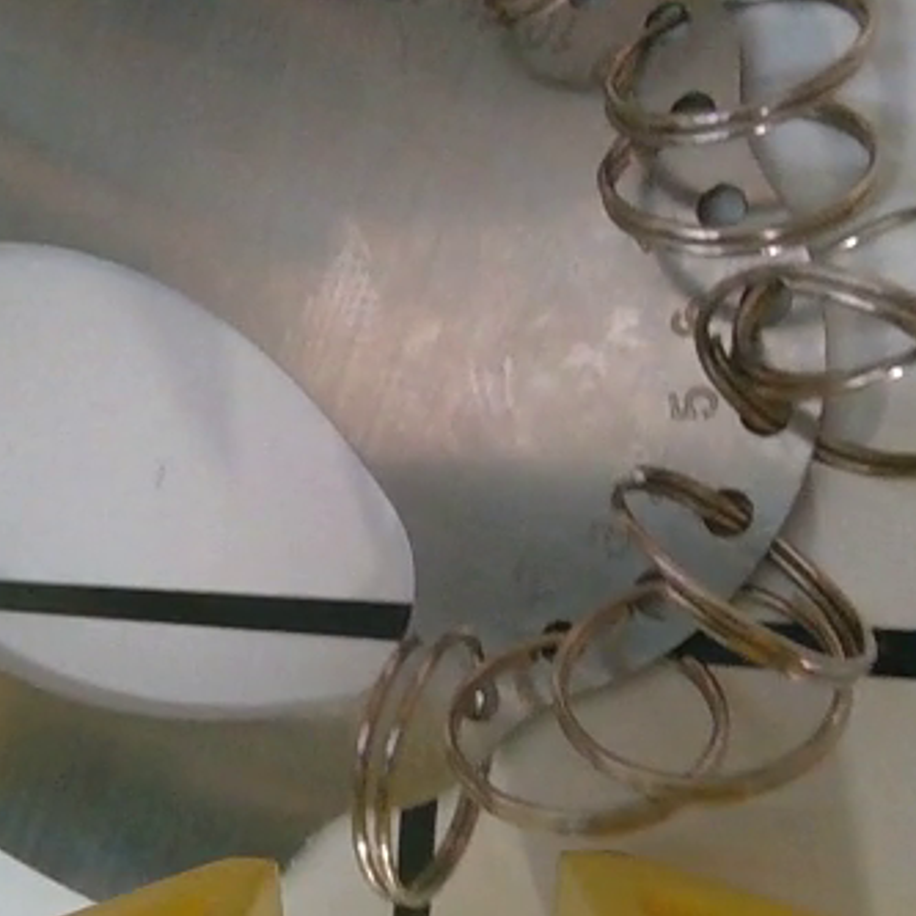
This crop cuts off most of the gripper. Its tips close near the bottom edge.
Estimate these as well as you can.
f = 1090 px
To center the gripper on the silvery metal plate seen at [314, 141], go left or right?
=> left
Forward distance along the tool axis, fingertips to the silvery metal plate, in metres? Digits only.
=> 0.06
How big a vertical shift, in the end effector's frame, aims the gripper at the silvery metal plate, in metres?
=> 0.05 up
